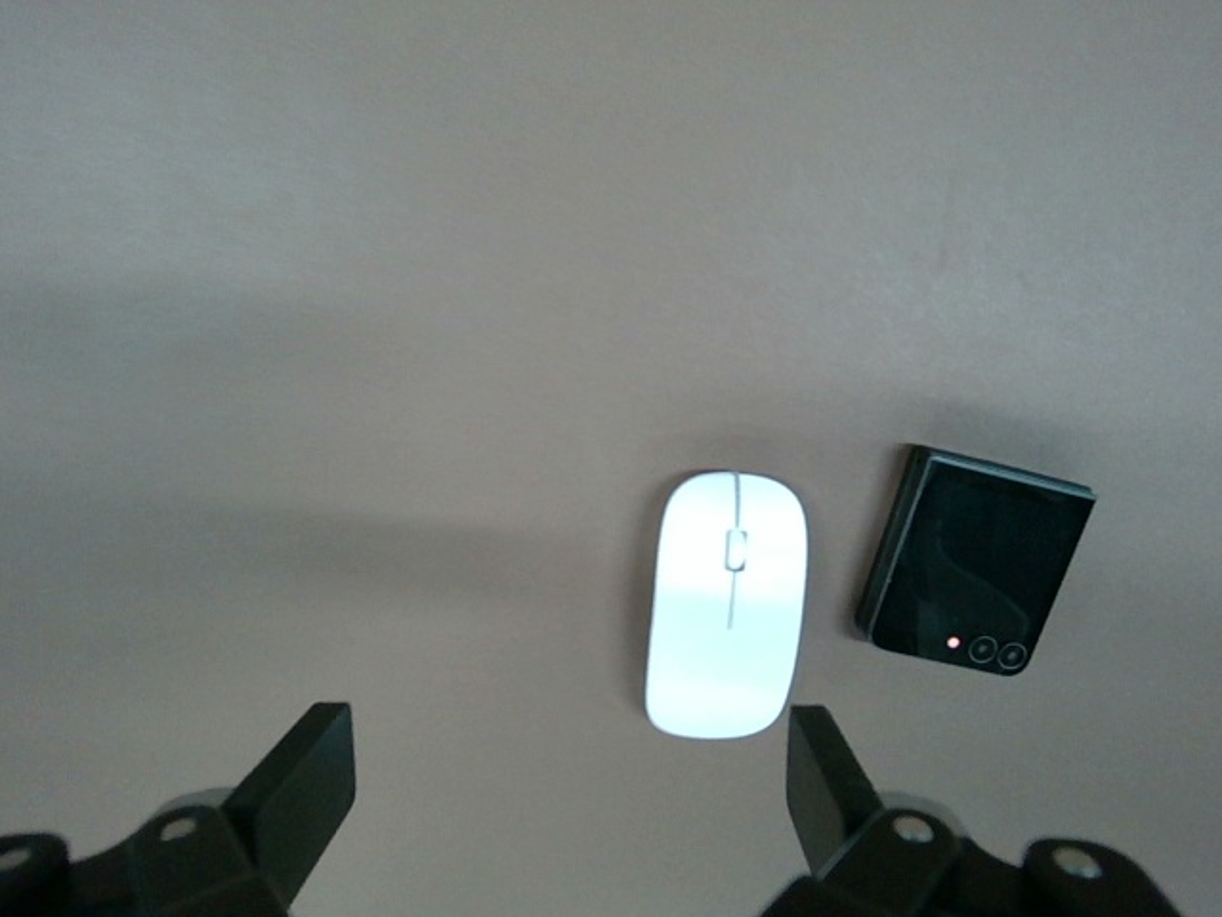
**Question:** Could you tell me the width of the mouse? Round it.
**Answer:** roughly 6 centimetres

**Question:** How far from the camera would you say the phone is? Round it.
**Answer:** roughly 30 centimetres

**Question:** Can you tell how far the mouse is from the camera? Round it.
**Answer:** roughly 28 centimetres

